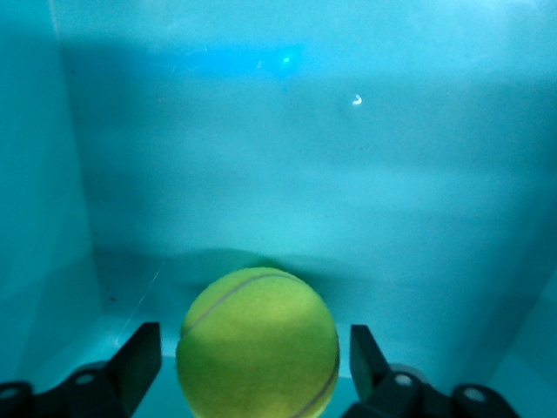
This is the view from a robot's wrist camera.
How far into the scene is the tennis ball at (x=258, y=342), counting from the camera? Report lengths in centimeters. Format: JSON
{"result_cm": 12.9}
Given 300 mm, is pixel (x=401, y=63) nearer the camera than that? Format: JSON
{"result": true}
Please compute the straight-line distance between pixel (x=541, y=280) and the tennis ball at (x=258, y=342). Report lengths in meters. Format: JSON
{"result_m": 0.137}
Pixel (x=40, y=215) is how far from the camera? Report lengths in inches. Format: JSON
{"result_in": 5.0}
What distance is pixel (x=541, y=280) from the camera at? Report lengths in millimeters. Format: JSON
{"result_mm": 158}
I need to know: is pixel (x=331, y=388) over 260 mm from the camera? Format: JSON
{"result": false}
